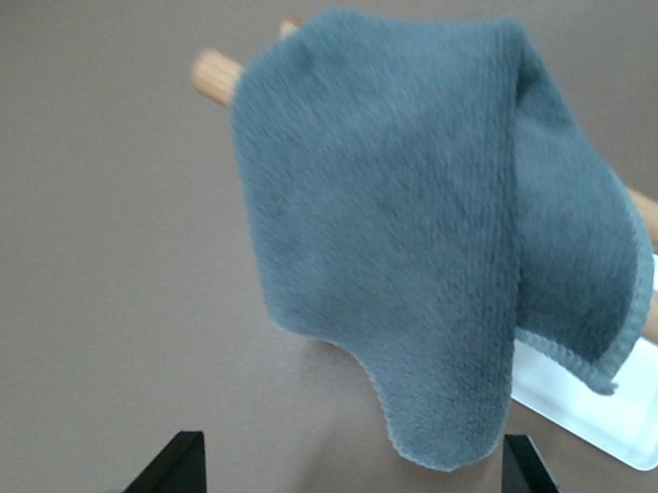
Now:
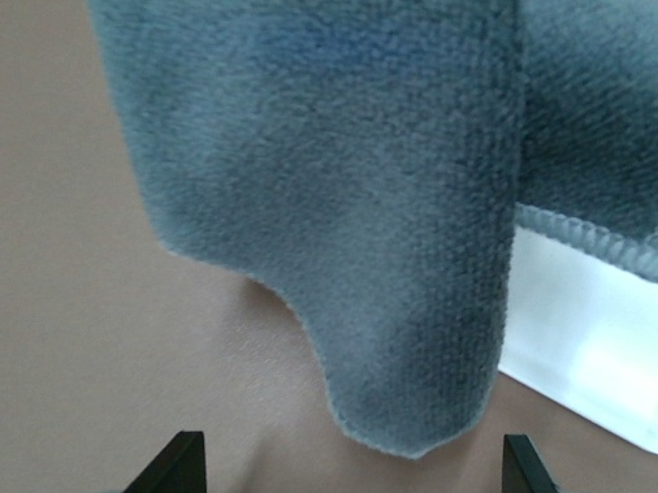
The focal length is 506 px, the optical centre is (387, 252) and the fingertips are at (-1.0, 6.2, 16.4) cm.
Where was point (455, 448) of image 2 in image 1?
[477, 465]
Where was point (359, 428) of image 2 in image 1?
[410, 452]
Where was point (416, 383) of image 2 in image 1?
[451, 432]
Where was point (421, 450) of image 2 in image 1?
[453, 467]
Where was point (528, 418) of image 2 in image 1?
[537, 436]
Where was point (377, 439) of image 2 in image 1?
[423, 459]
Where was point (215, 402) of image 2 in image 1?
[290, 418]
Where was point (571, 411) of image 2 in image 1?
[571, 433]
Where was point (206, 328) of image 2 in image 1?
[289, 362]
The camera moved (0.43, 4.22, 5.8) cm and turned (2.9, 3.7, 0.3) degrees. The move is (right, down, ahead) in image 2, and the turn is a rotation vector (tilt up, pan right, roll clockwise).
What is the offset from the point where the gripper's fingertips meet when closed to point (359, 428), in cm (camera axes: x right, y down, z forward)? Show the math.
Match in image 1: (410, 452)
Lens distortion: small
Without the rotation = (410, 452) rotated by (-2.9, -3.7, -0.3) degrees = (379, 482)
Disparity in y = 482 - 428 = 54 px
Pixels from centre = 482 - 252 = 230 px
Depth = (focal length * move down - pixels from centre * move ahead) / disparity = (506 * 4.22 - 230 * 5.8) / 54 = (2135.32 - 1334) / 54 = 801.32 / 54 = 14.8 cm
Right of the camera = (x - centre x) * depth / focal length = (359 - 387) * 14.8 / 506 = -0.8 cm
Down from the camera = (y - centre y) * depth / focal length = (428 - 252) * 14.8 / 506 = 5.1 cm
Offset = (right, down, depth) - fingertips = (-0.8, 5.1, 14.8) - (-1.0, 6.2, 16.4) = (0.2, -1.1, -1.6) cm
Between the fingers? maybe
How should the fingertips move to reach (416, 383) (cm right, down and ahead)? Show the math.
Match in image 1: (451, 432)
Lens distortion: small
Without the rotation = (451, 432) rotated by (-2.9, -3.7, -0.3) degrees = (420, 460)
Disparity in y = 460 - 383 = 77 px
Pixels from centre = 460 - 252 = 208 px
Depth = (focal length * move down - pixels from centre * move ahead) / disparity = (506 * 4.22 - 208 * 5.8) / 77 = (2135.32 - 1206.4) / 77 = 928.92 / 77 = 12.1 cm
Right of the camera = (x - centre x) * depth / focal length = (416 - 387) * 12.1 / 506 = 0.7 cm
Down from the camera = (y - centre y) * depth / focal length = (383 - 252) * 12.1 / 506 = 3.1 cm
Offset = (right, down, depth) - fingertips = (0.7, 3.1, 12.1) - (-1.0, 6.2, 16.4) = (1.7, -3.1, -4.3) cm
Between the fingers? no
